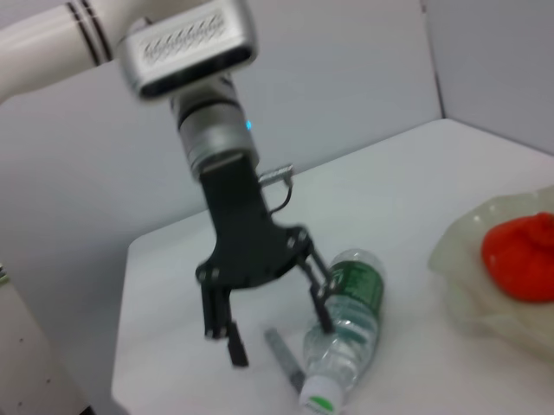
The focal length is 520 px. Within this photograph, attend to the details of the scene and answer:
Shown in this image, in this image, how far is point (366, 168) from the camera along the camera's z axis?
0.85 meters

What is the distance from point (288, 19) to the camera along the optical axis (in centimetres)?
82.5

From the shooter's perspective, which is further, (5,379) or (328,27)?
(5,379)

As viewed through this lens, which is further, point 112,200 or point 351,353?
point 112,200

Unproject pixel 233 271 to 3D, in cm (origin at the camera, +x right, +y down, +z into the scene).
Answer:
(-3.7, 4.6, 38.7)

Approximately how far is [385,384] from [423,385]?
0.102ft

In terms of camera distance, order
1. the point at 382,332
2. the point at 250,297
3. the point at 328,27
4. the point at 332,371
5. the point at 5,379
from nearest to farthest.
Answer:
1. the point at 332,371
2. the point at 382,332
3. the point at 250,297
4. the point at 328,27
5. the point at 5,379

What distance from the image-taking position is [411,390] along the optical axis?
42.3cm

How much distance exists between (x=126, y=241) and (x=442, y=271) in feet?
1.98

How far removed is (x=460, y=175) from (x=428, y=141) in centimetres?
15.9

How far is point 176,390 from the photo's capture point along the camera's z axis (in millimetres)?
513

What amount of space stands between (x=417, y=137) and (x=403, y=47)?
152 mm

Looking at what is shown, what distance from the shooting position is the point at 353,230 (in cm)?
68.3

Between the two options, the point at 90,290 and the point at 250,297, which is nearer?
the point at 250,297

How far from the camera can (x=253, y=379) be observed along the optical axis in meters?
0.49

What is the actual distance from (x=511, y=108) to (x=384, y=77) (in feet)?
0.75

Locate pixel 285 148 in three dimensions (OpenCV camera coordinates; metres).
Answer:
(0.004, -0.106, 0.910)

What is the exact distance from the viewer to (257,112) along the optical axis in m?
0.87

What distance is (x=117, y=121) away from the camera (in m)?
0.83

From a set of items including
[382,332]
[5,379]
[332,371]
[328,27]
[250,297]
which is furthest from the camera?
[5,379]

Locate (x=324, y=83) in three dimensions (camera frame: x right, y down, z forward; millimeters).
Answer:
(69, -210, 878)

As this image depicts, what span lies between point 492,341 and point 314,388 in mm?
159

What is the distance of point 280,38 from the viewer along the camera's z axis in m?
0.83
